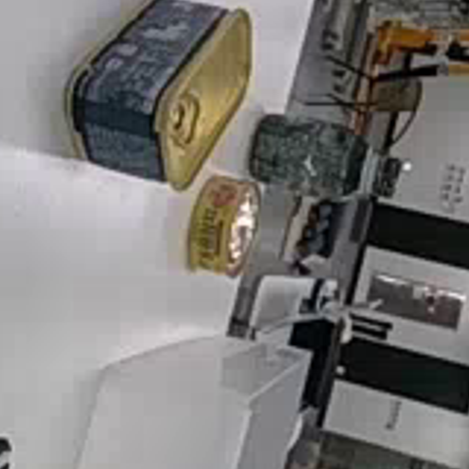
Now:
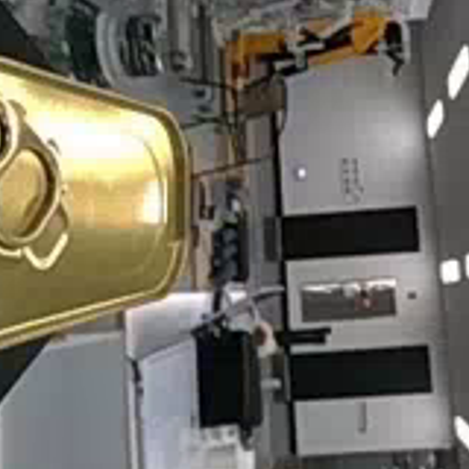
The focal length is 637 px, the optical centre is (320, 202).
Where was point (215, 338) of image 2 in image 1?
[310, 323]
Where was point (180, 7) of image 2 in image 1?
out of view
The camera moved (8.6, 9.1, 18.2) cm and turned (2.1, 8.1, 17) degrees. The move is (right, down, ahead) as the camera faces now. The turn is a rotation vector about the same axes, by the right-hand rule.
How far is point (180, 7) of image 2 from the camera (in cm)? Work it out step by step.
In image 1: out of view, so can't triangulate
Depth ≈ 436.1 cm
